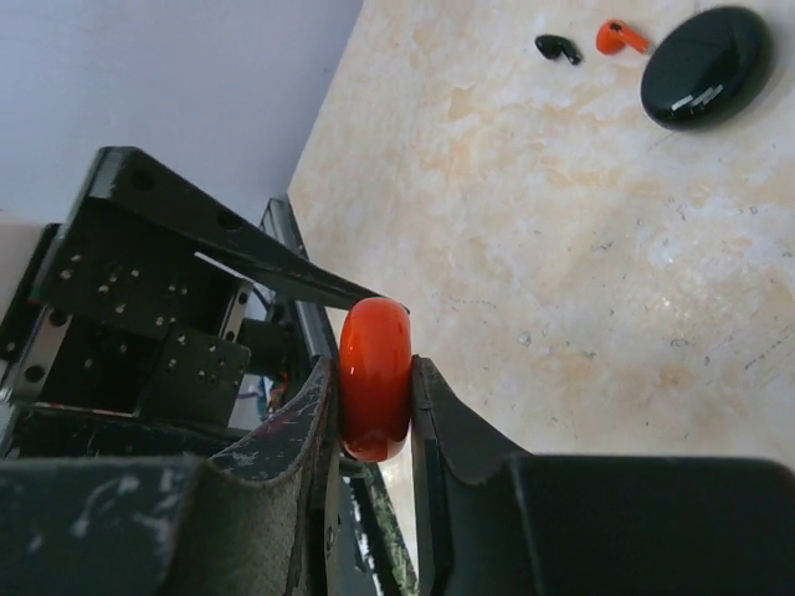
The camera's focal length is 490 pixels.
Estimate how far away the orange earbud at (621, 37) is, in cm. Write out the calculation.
True span ~ 2.4 cm
Opposite edges: (596, 37), (644, 37)
Span in the image = 644 - 596 = 48 px
Depth = focal length * true span / span in the image = 490 * 2.4 / 48 = 24.5 cm
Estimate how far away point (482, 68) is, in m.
0.36
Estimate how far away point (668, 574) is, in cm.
2.9
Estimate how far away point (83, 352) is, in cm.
17.9
